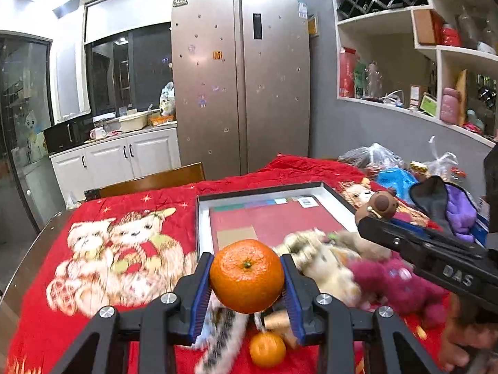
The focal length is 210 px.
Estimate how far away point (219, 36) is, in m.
0.972
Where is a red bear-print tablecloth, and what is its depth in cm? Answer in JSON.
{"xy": [78, 240], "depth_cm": 36.2}
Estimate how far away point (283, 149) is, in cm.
142.0
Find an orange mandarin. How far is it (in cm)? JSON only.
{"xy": [247, 276], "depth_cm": 8.8}
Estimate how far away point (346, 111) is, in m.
1.043
